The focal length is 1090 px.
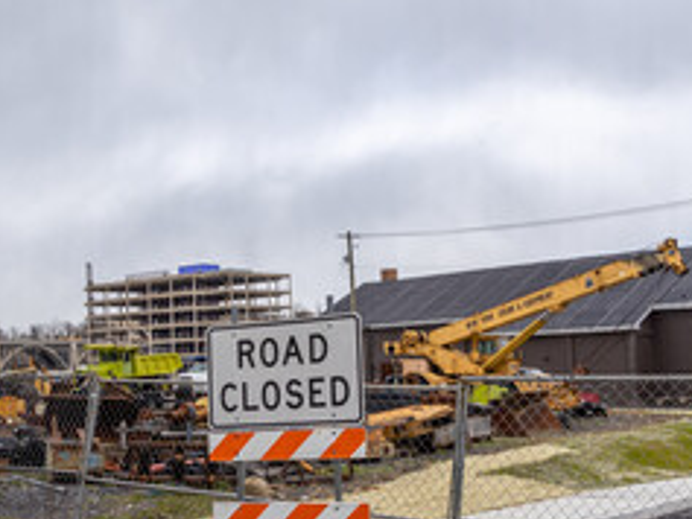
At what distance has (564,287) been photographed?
27870mm

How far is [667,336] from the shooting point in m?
57.2

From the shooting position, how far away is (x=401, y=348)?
2833 centimetres

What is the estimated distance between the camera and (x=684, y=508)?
15044mm

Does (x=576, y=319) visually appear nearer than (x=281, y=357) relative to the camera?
No

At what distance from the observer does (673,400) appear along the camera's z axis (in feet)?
178

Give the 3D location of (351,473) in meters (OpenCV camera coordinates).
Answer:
(0.06, 3.69, 19.11)

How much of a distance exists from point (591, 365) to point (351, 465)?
1530 inches

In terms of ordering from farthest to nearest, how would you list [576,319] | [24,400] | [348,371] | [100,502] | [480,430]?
[576,319]
[480,430]
[24,400]
[100,502]
[348,371]

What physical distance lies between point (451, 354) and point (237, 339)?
20908mm

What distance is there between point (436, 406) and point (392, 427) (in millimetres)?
2062

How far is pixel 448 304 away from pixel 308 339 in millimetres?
60249

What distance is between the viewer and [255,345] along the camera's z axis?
24.0 ft

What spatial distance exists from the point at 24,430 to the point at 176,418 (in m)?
2.61

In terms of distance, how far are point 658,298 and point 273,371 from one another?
2041 inches

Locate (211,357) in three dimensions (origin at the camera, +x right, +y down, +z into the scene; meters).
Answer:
(-0.95, 0.68, 7.64)

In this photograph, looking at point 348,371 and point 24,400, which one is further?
point 24,400

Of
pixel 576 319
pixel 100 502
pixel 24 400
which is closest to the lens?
pixel 100 502

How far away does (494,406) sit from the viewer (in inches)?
1043

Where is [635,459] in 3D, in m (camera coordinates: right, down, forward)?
(5.57, 3.88, 22.08)

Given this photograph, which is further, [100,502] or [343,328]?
[100,502]

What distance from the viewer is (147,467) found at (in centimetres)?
1794

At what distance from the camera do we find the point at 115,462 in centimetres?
1806
